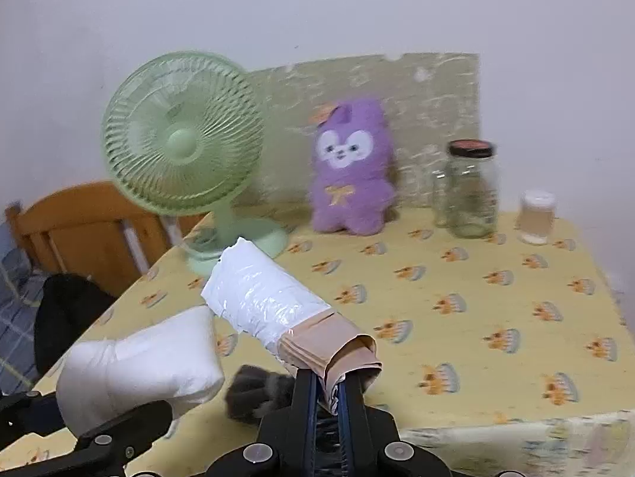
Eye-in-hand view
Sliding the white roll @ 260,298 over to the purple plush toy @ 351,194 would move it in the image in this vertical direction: up.
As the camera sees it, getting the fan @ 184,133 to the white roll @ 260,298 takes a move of 136 mm to the right, 182 mm down and 228 mm back.
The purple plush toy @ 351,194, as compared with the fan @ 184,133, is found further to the right in the image.
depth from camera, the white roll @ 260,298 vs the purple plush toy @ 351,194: closer
